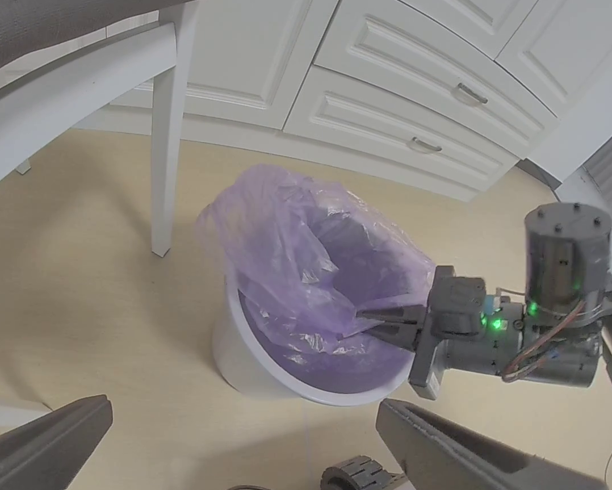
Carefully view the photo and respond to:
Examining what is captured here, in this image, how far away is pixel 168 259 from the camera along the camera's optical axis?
0.48 metres

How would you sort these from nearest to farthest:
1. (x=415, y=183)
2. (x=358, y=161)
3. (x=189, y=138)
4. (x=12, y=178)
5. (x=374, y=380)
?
1. (x=374, y=380)
2. (x=12, y=178)
3. (x=189, y=138)
4. (x=358, y=161)
5. (x=415, y=183)

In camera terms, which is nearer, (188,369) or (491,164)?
(188,369)

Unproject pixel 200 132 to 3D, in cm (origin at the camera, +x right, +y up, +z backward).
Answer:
(-24.2, 27.2, -64.7)

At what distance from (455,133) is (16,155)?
907 mm

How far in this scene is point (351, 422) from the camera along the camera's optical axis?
0.47 metres

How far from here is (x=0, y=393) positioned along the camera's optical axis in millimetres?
244

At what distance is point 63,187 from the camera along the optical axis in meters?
0.46

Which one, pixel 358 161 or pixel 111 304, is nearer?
pixel 111 304

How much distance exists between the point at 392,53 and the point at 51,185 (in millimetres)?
745

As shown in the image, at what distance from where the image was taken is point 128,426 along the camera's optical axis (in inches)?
12.53

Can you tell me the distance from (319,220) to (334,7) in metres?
0.42

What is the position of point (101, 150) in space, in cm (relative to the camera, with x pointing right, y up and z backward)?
(-44.6, 22.2, -53.9)

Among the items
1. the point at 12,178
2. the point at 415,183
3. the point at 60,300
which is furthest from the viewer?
the point at 415,183

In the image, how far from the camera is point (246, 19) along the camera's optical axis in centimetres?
44.9

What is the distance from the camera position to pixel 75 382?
1.022ft

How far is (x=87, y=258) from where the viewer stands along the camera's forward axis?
412 millimetres

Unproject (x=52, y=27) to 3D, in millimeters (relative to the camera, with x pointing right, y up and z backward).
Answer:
(-97, 93, -75)

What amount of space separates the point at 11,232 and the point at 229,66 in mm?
528

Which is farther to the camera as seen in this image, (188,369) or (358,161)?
(358,161)

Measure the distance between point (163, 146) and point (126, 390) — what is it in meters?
0.34

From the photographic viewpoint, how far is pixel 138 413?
335 millimetres

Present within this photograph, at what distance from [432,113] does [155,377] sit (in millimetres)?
821
